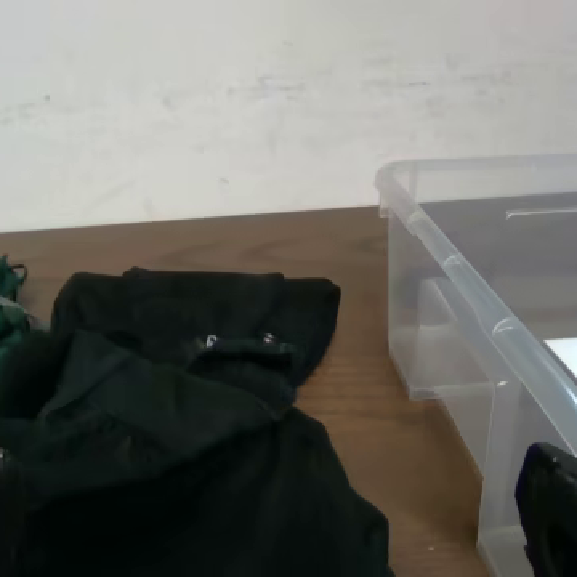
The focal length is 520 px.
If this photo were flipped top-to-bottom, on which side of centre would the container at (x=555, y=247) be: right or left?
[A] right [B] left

[A]

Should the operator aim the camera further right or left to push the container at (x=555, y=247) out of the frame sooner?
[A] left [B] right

[A]

